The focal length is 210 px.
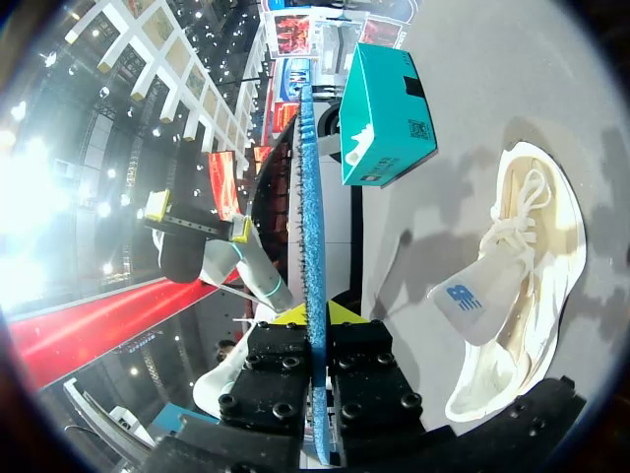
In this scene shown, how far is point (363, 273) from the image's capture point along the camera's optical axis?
0.961 metres

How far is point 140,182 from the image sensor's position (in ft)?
12.053

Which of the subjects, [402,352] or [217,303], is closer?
[402,352]

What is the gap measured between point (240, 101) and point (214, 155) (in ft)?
7.901

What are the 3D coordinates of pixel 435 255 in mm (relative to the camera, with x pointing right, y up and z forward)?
(243, -57, 376)

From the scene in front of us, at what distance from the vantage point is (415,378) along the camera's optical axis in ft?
1.212

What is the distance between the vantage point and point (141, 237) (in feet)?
12.900

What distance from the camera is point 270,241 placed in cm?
275.3

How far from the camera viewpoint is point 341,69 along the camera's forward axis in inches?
177.70

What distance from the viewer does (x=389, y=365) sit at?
0.061m

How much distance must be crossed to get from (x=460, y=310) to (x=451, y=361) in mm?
291

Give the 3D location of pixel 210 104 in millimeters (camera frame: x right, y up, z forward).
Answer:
(-3638, 4175, 5526)

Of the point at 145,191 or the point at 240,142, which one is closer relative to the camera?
the point at 145,191

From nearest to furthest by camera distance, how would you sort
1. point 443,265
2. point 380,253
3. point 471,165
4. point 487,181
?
point 487,181, point 471,165, point 443,265, point 380,253

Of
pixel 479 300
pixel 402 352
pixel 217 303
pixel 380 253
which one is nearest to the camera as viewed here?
pixel 479 300

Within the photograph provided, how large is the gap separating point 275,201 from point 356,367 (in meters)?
2.769

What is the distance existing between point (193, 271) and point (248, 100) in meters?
8.290

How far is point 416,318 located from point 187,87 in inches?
284.39

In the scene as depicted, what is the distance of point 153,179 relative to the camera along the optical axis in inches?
160.25

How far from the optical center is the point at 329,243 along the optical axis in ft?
8.652

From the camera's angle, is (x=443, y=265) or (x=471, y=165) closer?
(x=471, y=165)

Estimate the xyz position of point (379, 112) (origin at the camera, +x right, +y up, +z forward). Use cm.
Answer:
(12.0, 22.0, 34.4)

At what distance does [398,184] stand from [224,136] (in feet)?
24.694
